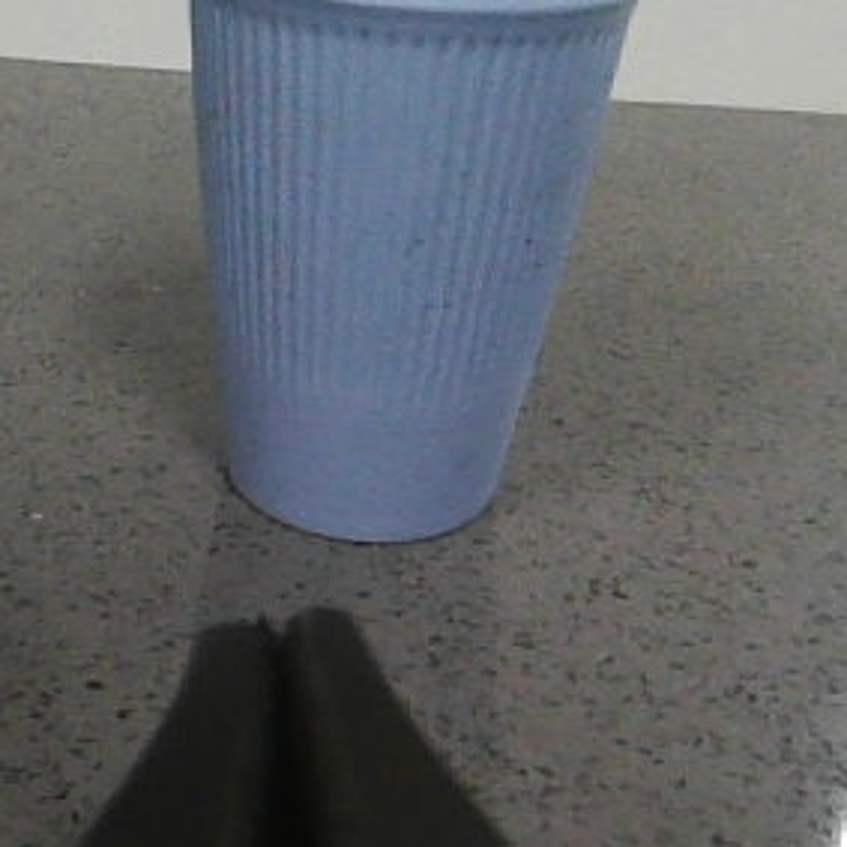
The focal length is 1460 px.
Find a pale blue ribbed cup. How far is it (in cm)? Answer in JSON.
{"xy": [405, 225], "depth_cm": 24.2}
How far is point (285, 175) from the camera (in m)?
0.240
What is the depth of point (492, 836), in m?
0.076
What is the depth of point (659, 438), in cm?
32.8
